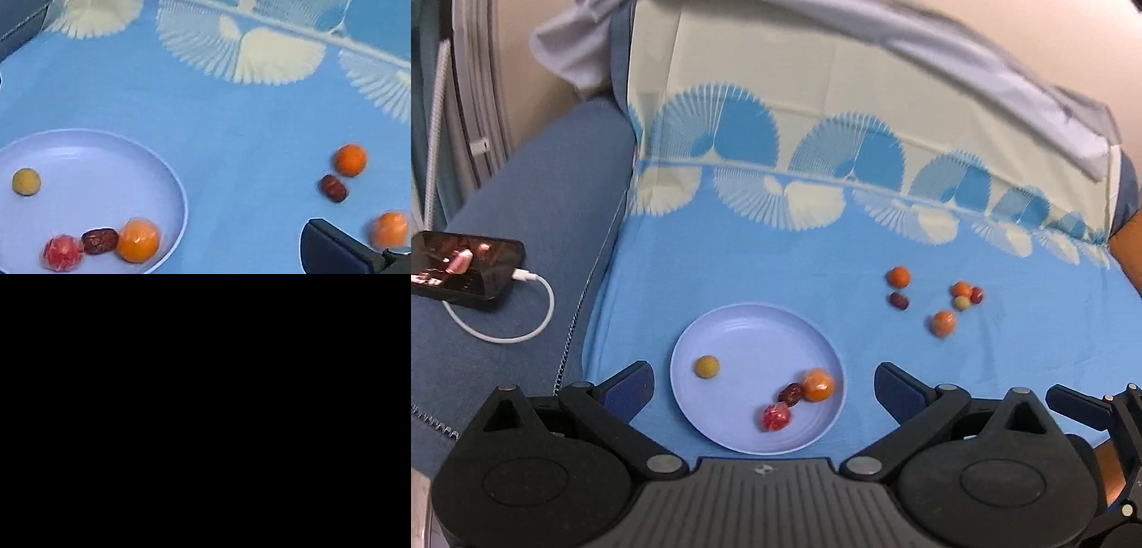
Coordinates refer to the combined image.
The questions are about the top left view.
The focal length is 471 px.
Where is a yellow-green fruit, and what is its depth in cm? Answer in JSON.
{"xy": [26, 182], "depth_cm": 42.8}
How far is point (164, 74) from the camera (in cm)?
63.9
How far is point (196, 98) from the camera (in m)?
0.599
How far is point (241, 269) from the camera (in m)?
0.389
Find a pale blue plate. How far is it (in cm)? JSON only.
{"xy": [53, 147], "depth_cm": 47.7}
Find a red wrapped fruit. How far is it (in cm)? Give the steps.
Location: (62, 252)
Opposite edges: (45, 245), (80, 261)
Span in the image = √((80 − 45)² + (261 − 245)²) = 38 px
Real span ≈ 3.1 cm
Depth = focal length × real span ÷ span in the image = 471 × 3.1 ÷ 38 = 38.4 cm
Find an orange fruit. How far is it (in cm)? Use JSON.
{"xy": [139, 240], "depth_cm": 37.3}
